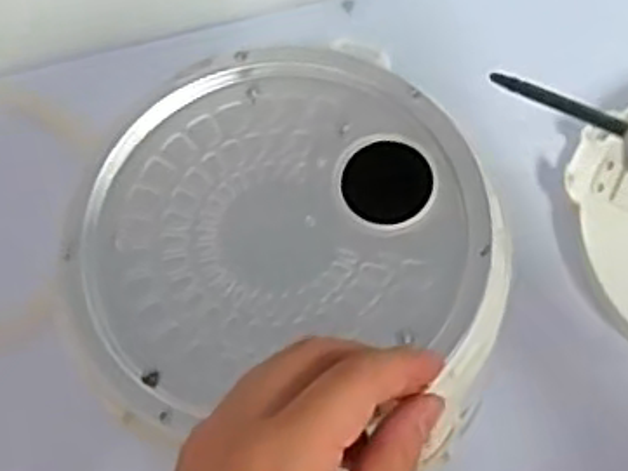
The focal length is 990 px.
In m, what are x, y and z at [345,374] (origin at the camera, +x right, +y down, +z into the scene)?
(0.011, 0.047, 0.335)

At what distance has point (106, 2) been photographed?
755 mm

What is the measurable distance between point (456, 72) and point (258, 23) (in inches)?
6.77

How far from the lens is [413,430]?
364 millimetres

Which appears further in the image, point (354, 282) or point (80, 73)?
point (80, 73)

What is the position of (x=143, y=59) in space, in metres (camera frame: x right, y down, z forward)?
(-0.122, -0.126, 0.715)

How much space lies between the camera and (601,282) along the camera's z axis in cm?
59.5

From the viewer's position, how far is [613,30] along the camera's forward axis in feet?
2.48

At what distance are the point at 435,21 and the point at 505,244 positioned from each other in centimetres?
38.3

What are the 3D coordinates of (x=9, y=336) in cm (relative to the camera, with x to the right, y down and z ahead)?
(-19.6, 6.5, 66.1)

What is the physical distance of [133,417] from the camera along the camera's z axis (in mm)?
419

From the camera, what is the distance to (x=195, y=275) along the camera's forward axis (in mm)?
439

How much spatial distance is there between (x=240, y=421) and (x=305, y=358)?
0.113 ft

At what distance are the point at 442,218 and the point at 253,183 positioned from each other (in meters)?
0.09

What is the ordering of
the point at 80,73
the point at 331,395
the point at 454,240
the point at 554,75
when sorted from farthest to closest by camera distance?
the point at 554,75
the point at 80,73
the point at 454,240
the point at 331,395

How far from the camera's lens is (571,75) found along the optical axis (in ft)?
2.54

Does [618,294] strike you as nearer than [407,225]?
No

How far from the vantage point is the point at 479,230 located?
0.43 meters

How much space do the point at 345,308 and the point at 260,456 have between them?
0.407 ft

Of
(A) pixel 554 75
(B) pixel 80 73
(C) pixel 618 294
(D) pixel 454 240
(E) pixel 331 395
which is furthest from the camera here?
(A) pixel 554 75

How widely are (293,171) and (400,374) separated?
5.50 inches

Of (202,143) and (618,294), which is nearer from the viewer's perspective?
(202,143)

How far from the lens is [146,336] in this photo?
0.43 meters
